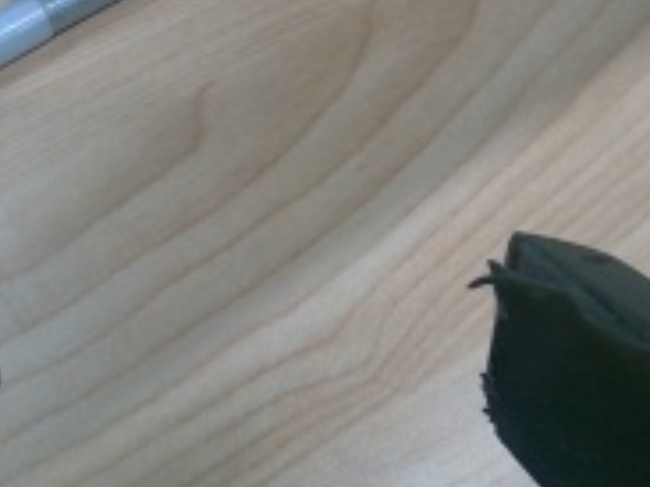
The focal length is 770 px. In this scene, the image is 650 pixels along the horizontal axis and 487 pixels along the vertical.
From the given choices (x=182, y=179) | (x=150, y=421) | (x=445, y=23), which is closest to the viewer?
(x=150, y=421)

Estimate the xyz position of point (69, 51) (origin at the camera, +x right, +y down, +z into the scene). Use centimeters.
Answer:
(-6.2, -4.6, 18.2)

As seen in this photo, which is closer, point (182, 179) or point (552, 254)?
point (552, 254)

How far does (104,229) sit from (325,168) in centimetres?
5.3

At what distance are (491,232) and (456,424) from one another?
47 mm

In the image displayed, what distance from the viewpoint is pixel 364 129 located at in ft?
0.630

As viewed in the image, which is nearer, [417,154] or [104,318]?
[104,318]

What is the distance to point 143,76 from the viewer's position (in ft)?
0.603

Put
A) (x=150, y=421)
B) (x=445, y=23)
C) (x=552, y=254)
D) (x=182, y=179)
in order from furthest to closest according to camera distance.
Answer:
(x=445, y=23)
(x=182, y=179)
(x=150, y=421)
(x=552, y=254)

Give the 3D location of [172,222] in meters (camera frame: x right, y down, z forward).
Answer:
(-0.034, -0.005, 0.171)

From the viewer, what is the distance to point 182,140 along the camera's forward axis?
0.180 metres

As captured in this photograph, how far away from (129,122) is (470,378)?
0.316ft

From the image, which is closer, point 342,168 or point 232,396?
point 232,396

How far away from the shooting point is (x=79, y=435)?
0.149 meters

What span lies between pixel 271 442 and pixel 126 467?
30 millimetres

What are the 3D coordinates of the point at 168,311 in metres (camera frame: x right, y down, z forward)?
(-0.034, 0.014, 0.163)

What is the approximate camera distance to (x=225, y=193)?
0.177m

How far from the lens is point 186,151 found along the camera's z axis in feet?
0.587

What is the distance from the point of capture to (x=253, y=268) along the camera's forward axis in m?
0.172

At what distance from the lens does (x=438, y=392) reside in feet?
0.560

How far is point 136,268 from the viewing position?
0.541 feet

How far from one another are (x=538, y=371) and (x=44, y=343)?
0.331 ft

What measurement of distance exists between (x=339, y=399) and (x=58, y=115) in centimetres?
9.1
